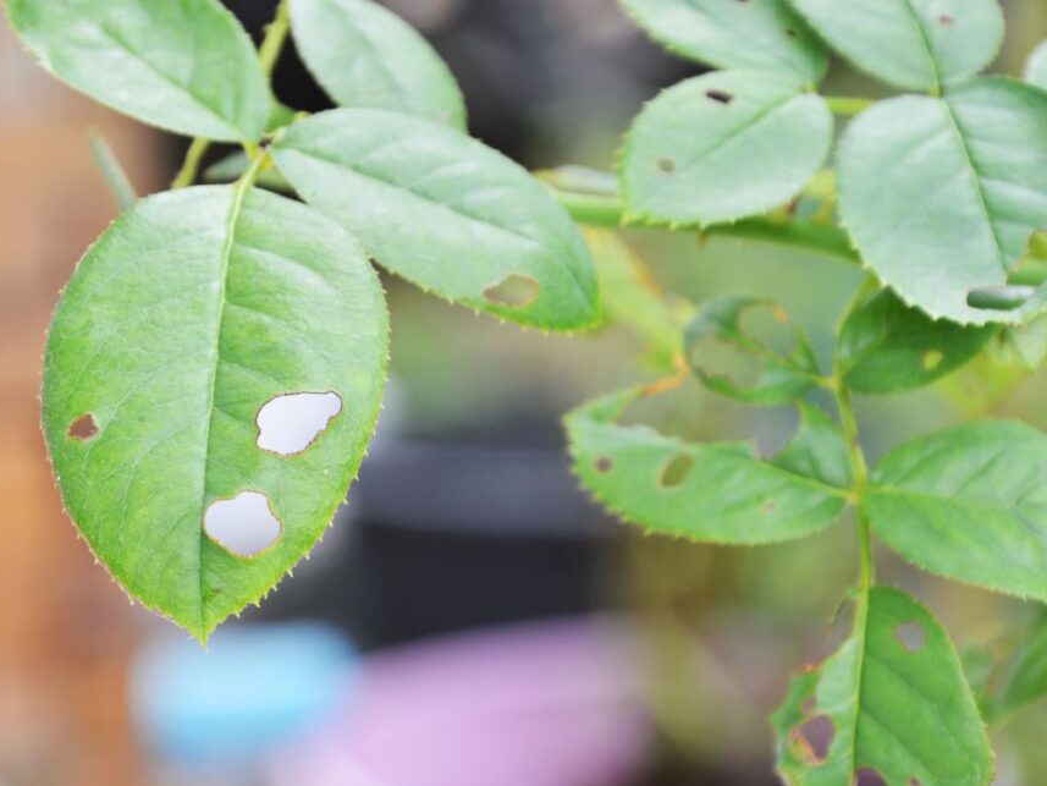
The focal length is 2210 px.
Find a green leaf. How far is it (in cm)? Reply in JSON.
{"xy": [211, 394], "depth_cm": 26.0}
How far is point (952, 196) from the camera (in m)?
0.283
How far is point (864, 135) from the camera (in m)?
0.291
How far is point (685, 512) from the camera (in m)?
0.321
